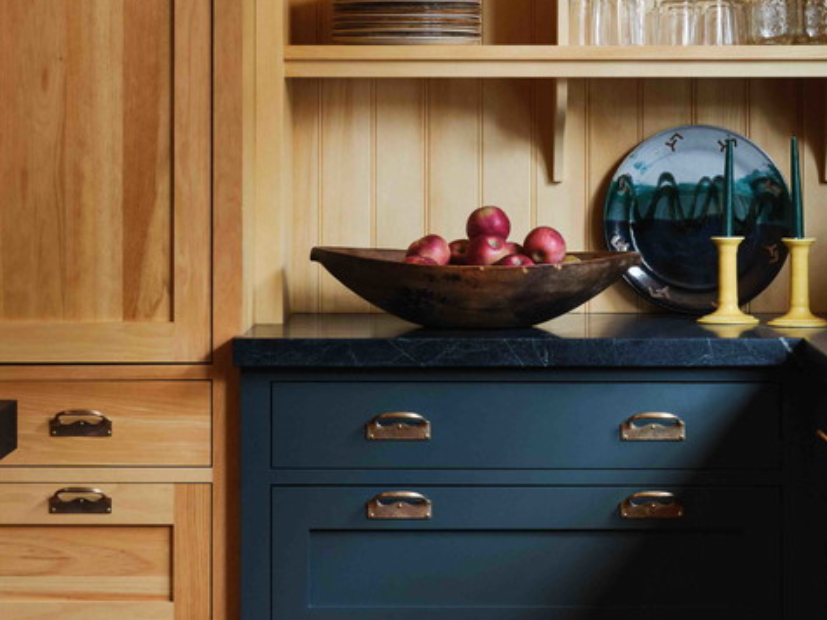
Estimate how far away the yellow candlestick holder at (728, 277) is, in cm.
334.0
